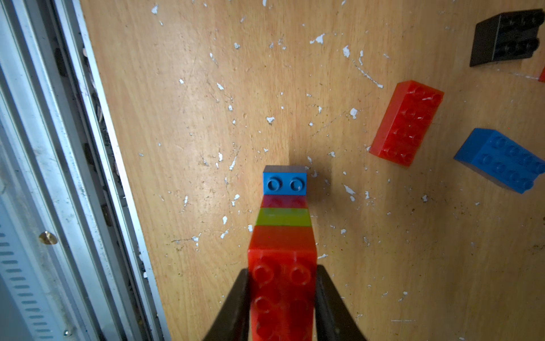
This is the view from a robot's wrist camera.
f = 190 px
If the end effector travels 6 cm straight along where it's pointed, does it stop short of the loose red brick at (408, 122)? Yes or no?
Yes.
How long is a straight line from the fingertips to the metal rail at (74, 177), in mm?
239 mm in a straight line.
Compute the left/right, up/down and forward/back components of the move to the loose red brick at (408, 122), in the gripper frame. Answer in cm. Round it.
The gripper should go 11 cm right, 5 cm up and 10 cm forward.
